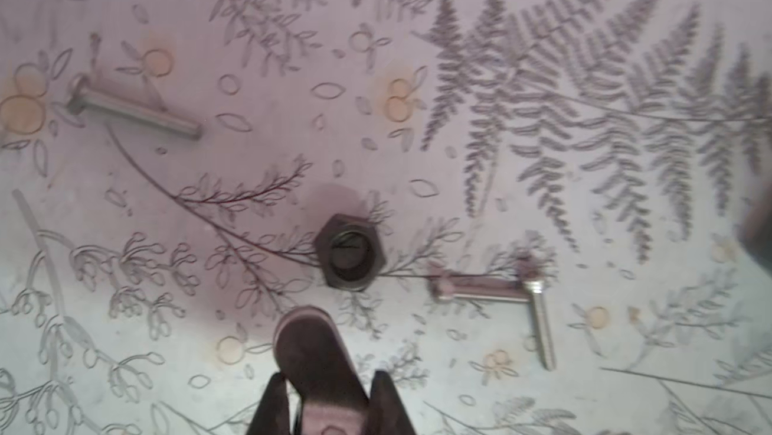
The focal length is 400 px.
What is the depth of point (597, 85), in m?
0.146
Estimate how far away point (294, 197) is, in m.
0.133
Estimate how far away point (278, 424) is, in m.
0.076
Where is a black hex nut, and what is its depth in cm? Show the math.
Pixel: (349, 245)
Endpoints: (338, 214), (360, 289)
Size in the image = sqrt((360 - 338)**2 + (289 - 214)**2) = 78 px
Actual size ~ 2.3 cm
Depth = focal length * actual size / size in the image = 400 * 2.3 / 78 = 11.8 cm
